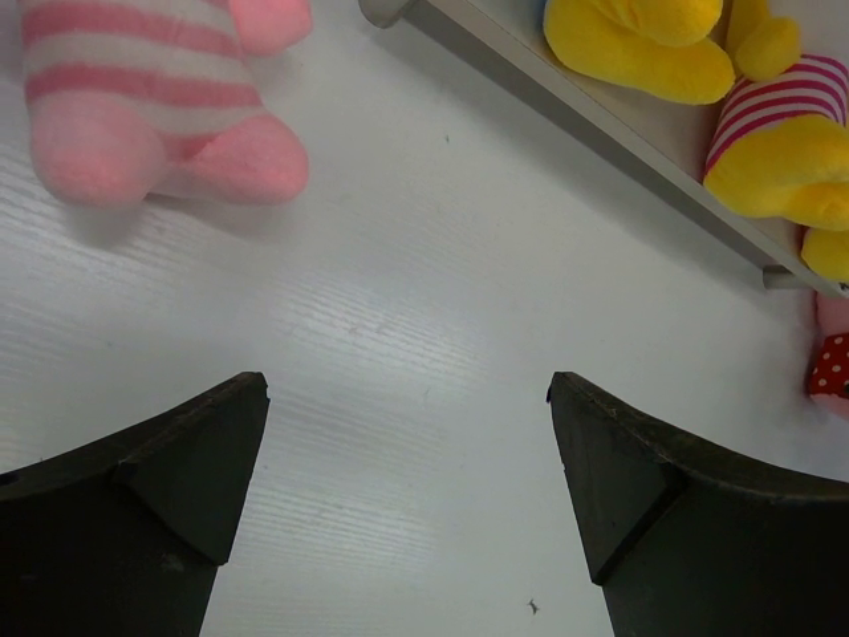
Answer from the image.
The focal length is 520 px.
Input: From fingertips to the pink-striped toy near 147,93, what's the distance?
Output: Approximately 5.2 inches.
